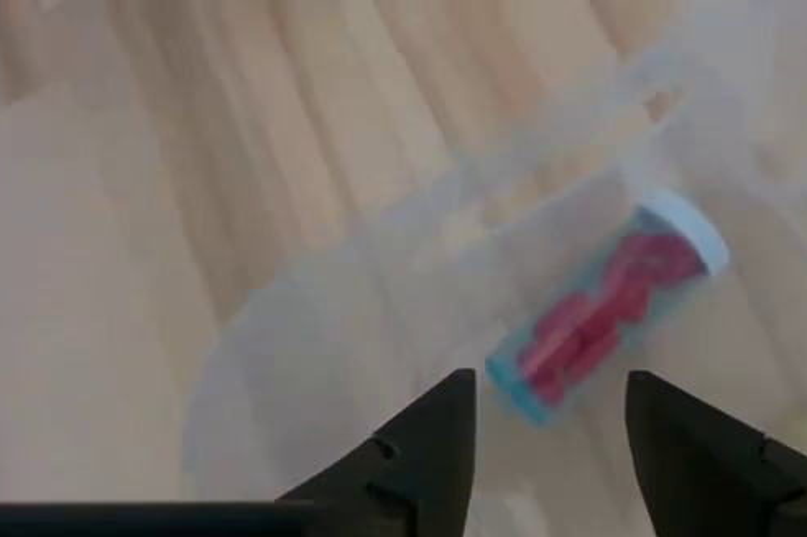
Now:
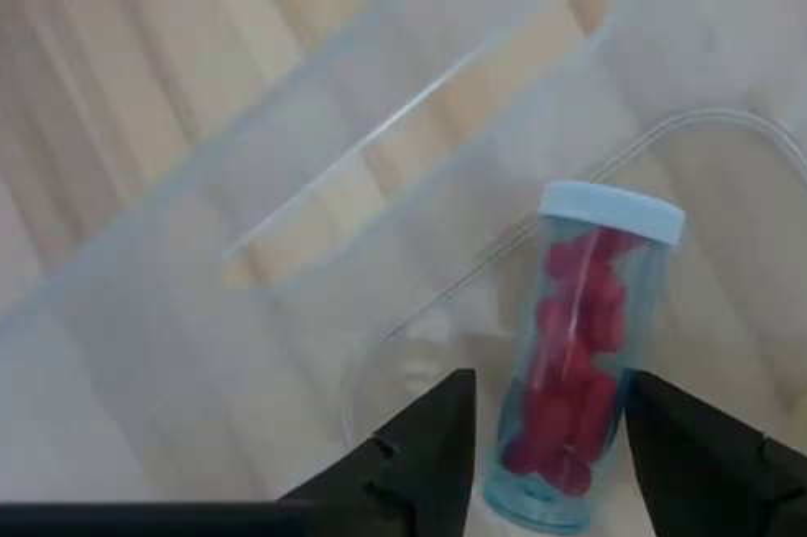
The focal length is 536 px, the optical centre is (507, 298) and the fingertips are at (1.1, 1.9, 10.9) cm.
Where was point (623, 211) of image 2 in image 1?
[692, 226]
